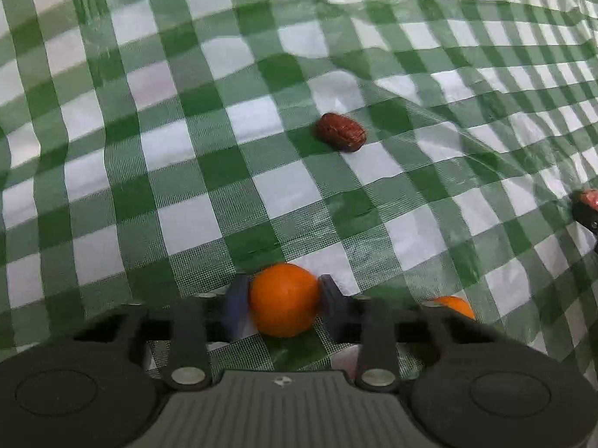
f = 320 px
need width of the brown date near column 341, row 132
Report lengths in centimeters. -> About 2.3 cm.
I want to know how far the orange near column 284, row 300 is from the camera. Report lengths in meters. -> Somewhere near 0.135 m.
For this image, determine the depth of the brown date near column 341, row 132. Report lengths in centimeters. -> Roughly 20.0 cm.
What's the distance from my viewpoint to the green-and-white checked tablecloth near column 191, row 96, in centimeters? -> 21.5 cm from the camera.
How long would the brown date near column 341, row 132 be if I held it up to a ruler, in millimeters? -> About 33 mm.
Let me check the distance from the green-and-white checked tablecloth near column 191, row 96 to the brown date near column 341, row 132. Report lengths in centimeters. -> Looks like 10.8 cm.
